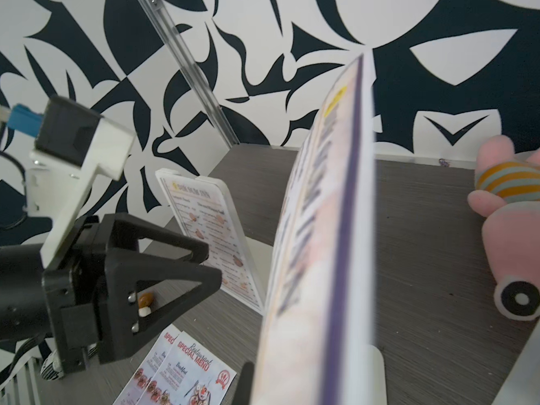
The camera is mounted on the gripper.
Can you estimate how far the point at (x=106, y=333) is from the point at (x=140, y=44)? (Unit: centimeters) 68.9 centimeters
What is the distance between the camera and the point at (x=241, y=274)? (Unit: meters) 0.387 meters
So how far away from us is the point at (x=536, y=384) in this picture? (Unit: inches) 7.8 inches
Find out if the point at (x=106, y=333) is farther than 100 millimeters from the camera Yes
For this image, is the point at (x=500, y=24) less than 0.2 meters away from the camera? No
